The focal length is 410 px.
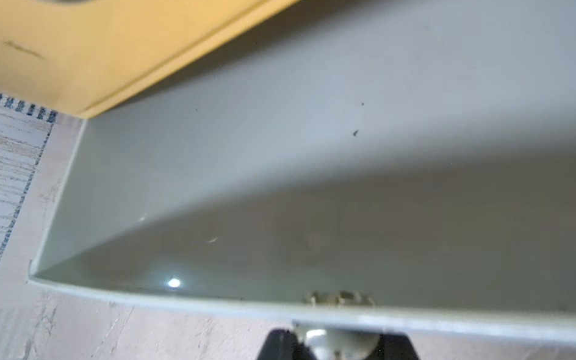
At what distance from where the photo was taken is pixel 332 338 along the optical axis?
87 mm

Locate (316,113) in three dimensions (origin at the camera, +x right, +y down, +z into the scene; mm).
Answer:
(8, -17, 107)

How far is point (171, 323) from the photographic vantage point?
0.269 m

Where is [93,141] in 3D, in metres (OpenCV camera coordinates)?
(-0.070, -0.014, 0.161)

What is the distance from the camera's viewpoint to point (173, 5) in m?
0.081

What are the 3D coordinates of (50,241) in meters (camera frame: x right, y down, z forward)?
(-0.081, 0.019, 0.158)

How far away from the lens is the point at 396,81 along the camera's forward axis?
9.1 cm

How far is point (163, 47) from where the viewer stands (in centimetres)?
10.0

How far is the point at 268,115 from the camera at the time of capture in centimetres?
11.8

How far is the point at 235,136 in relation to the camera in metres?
0.126

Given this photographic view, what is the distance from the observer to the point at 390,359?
0.087m

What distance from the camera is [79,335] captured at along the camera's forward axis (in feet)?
1.180
